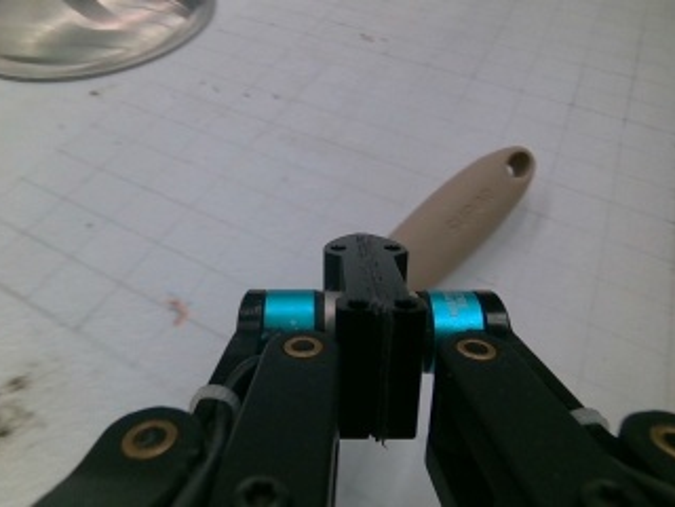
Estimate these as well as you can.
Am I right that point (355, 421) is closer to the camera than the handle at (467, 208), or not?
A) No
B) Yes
B)
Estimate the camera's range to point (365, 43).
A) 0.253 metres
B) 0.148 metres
A)
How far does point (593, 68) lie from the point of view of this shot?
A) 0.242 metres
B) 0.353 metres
A)
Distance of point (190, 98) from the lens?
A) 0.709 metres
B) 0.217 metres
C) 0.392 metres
B)
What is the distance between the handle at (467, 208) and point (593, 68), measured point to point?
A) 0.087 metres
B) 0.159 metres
B)
